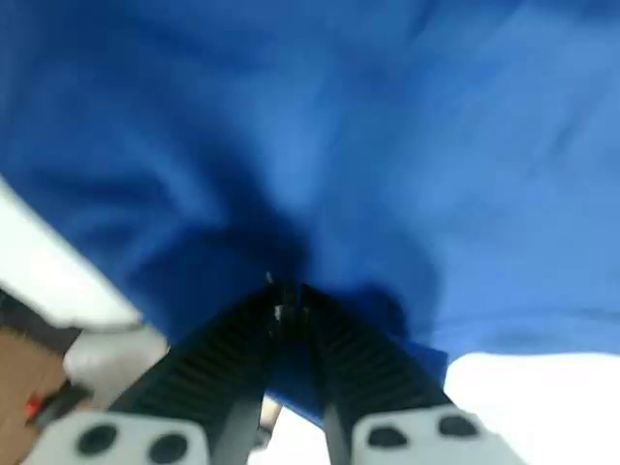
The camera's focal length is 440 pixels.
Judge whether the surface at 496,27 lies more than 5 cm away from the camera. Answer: Yes
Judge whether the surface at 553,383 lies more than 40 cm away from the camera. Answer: No
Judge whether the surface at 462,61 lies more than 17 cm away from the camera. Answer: No
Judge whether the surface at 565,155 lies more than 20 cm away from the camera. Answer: No
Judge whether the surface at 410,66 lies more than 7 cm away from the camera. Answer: Yes
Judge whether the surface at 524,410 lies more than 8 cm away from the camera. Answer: Yes
